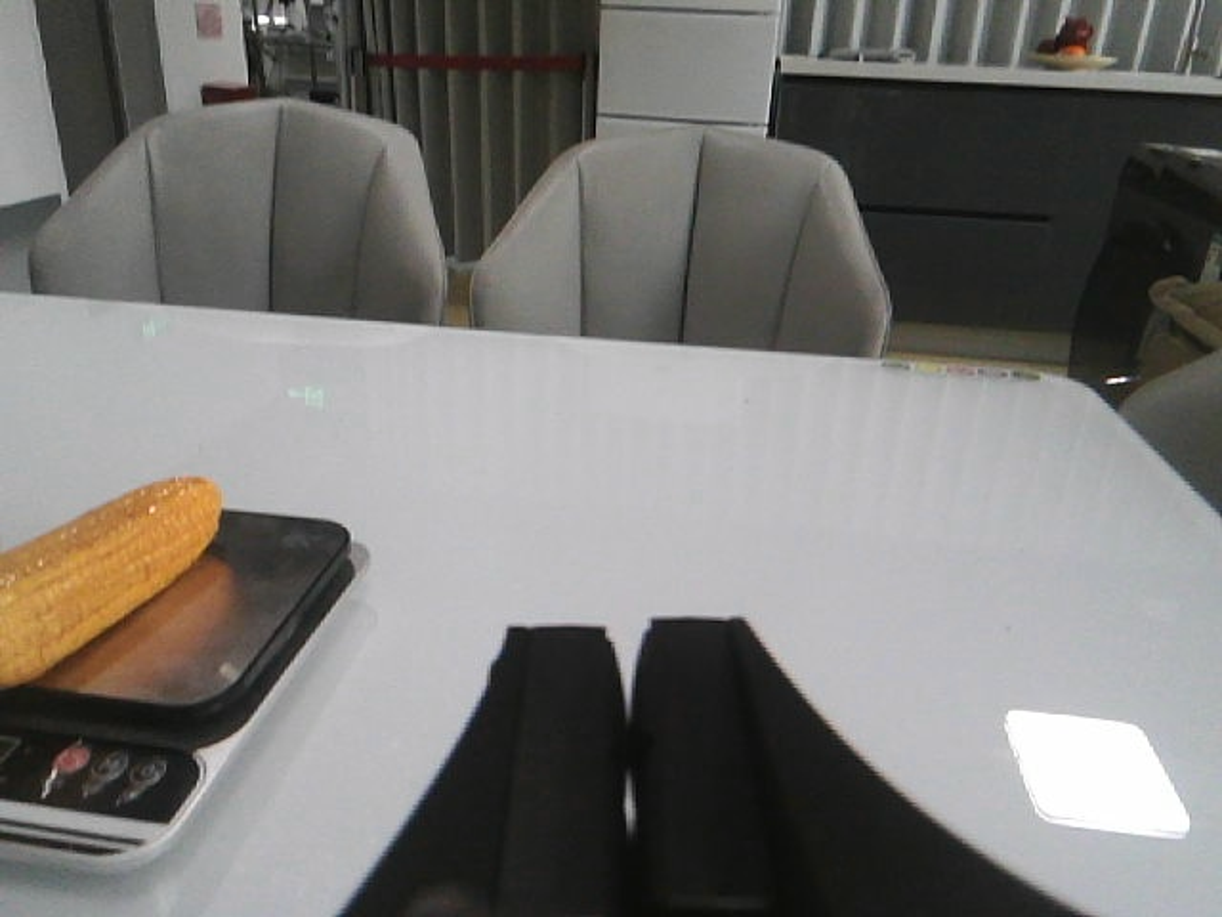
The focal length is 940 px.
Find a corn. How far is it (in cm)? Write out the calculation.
Position in the image: (69, 583)
Edge pixels: (75, 519), (123, 615)
Span in pixels = √((123 − 75)² + (615 − 519)²) = 107 px
True span ≈ 4.3 cm
Distance = focal length × true span ÷ span in pixels = 940 × 4.3 ÷ 107 = 37.8 cm
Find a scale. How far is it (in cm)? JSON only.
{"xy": [117, 744], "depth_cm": 34.1}
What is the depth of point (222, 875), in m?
0.32
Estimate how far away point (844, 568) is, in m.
0.53
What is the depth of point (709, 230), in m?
1.17
